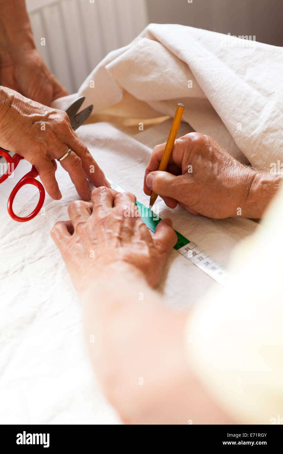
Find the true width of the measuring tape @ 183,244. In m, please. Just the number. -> 0.019
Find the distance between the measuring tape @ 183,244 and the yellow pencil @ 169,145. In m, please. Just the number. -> 0.130
